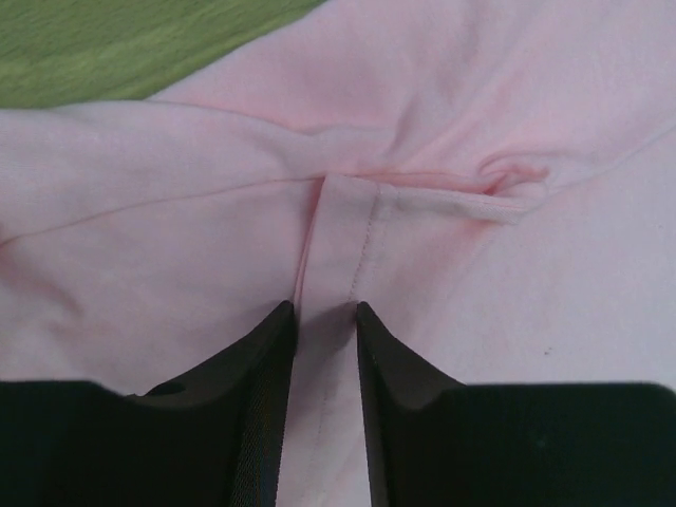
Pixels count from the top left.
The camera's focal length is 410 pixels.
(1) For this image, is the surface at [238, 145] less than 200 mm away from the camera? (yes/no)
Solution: yes
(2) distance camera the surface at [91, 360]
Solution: 144 mm
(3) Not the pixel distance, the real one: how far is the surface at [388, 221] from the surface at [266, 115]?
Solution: 54 mm
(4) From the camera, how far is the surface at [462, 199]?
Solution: 144 mm
